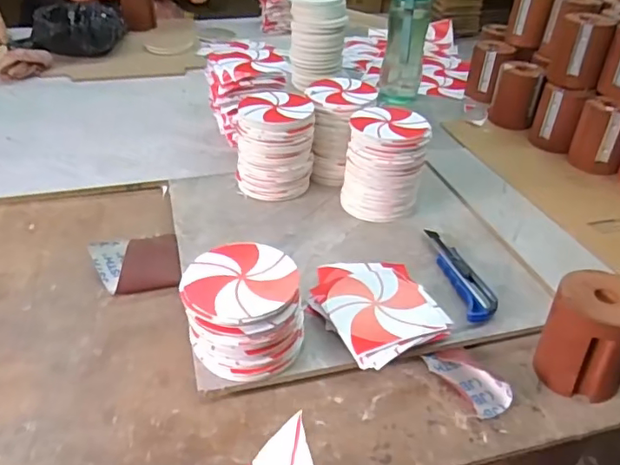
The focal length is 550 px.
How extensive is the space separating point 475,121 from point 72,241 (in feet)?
2.33

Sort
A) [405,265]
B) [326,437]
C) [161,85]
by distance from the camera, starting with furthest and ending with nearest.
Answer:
1. [161,85]
2. [405,265]
3. [326,437]

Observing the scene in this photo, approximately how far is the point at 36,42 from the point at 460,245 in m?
0.98

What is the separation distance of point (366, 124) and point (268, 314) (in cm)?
33.2

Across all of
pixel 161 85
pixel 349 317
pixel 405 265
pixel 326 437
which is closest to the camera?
pixel 326 437

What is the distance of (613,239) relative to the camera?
70.0 centimetres

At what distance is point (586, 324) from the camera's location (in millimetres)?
475

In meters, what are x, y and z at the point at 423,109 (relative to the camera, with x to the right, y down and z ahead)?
(0.217, -0.236, 1.053)

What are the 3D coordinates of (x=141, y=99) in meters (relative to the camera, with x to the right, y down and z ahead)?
(-0.314, -0.248, 1.020)

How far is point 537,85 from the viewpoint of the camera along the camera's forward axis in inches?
36.58

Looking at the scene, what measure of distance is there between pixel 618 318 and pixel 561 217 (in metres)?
0.29

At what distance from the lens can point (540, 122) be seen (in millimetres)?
912

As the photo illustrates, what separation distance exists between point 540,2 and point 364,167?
22.58 inches

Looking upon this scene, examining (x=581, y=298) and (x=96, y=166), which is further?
(x=96, y=166)

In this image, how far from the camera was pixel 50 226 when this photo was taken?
0.73m

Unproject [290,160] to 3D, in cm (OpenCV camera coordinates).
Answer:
(-2.6, -9.6, 73.4)

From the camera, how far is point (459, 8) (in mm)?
1355

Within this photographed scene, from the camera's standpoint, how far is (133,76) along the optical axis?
3.640 ft

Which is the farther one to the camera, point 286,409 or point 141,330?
point 141,330

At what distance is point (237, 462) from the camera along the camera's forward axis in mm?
459

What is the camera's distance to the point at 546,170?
0.83 meters

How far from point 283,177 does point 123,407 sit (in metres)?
0.36

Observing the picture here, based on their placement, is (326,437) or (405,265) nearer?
(326,437)
